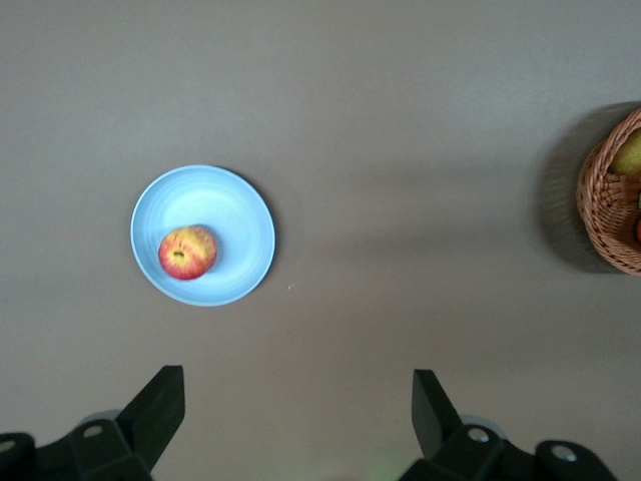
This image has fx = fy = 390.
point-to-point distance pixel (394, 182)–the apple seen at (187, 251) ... 0.30 m
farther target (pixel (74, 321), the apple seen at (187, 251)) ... pixel (74, 321)
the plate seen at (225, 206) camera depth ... 0.55 m
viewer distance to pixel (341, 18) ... 0.50 m
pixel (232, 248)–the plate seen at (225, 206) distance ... 0.06 m
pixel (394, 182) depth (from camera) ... 0.55 m
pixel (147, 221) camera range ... 0.54 m
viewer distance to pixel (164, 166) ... 0.54 m
